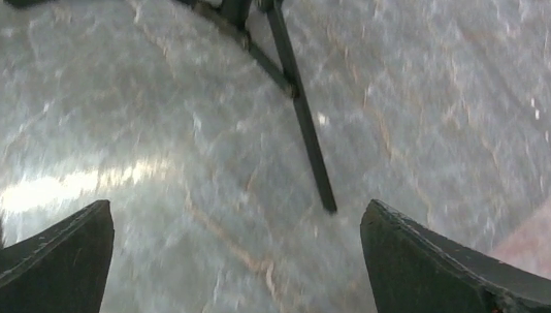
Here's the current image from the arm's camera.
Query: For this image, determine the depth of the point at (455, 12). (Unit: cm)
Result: 27.3 centimetres
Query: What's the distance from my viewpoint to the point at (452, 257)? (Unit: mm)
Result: 98 millimetres
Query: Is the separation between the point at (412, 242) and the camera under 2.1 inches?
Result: no
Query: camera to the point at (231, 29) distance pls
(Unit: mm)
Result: 228 millimetres
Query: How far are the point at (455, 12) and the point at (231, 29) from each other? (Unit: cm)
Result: 13.8 centimetres
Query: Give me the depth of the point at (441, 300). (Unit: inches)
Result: 3.7 inches
